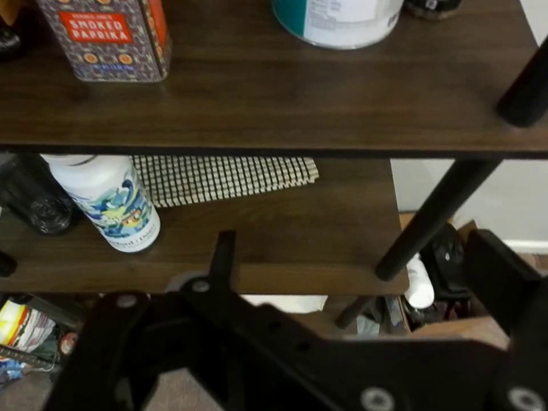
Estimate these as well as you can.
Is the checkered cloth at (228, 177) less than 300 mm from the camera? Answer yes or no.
No
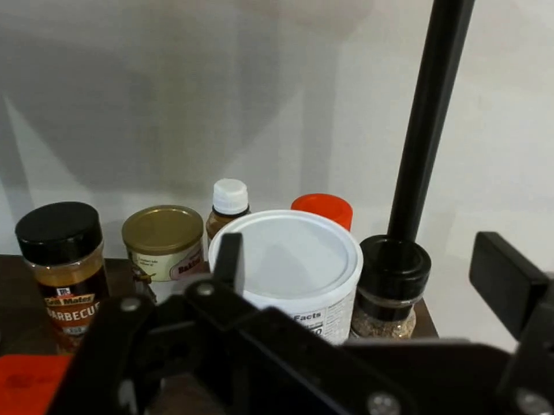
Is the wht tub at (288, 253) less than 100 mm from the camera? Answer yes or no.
No
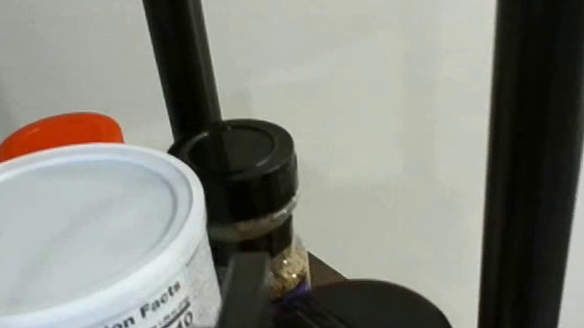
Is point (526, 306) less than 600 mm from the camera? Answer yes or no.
Yes
